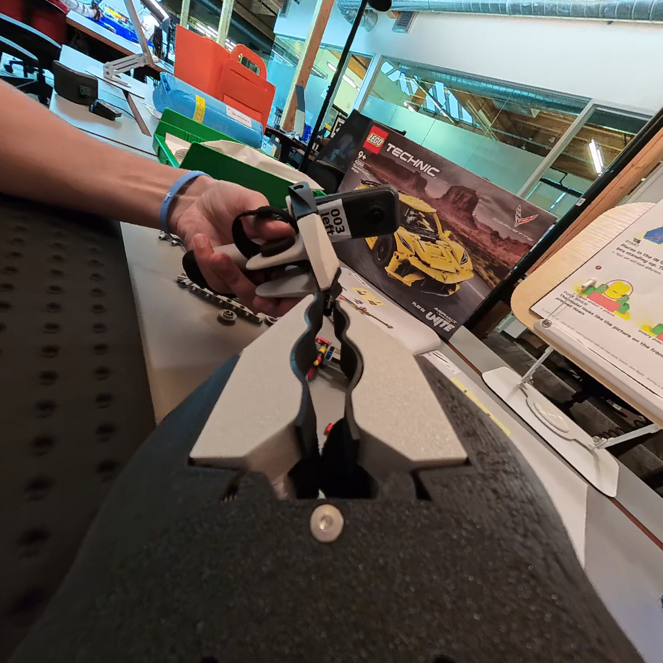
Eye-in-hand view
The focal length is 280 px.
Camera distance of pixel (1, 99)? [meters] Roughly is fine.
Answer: 0.23 m
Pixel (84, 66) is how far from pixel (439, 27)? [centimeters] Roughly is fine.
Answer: 512 cm
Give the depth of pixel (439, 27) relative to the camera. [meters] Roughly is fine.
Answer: 3.97 m
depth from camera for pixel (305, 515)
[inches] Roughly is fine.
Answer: 2 in
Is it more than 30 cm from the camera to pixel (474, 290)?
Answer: yes
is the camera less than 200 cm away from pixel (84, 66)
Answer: yes
